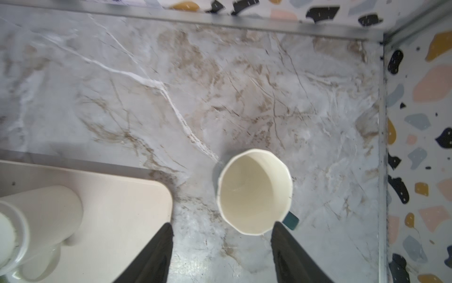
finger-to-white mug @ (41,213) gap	0.26 meters
